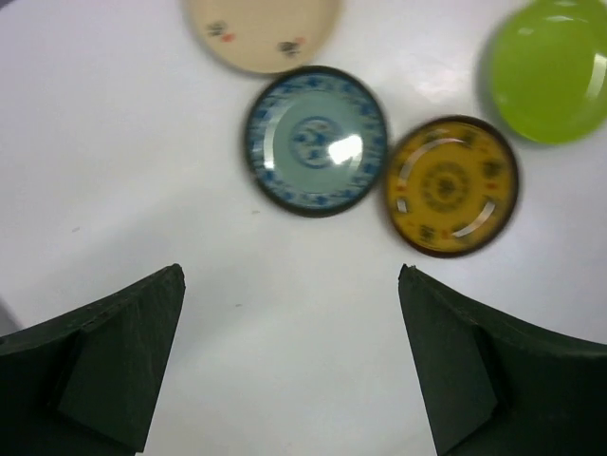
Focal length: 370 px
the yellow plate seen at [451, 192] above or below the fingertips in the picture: Above
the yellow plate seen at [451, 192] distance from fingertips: 12.2in
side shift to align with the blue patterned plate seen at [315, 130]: Right 0.7in
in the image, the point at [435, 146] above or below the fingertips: Above
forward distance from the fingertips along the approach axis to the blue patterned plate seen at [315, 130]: 9.7in
